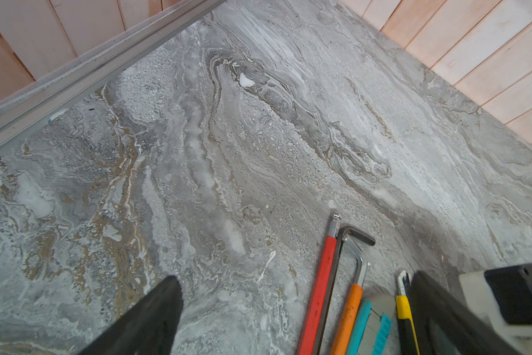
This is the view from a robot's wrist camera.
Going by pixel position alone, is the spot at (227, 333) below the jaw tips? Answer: yes
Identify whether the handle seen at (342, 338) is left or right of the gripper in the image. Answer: right
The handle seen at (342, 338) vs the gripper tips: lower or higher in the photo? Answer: lower
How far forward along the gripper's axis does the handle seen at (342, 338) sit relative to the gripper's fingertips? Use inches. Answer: 2.1 in
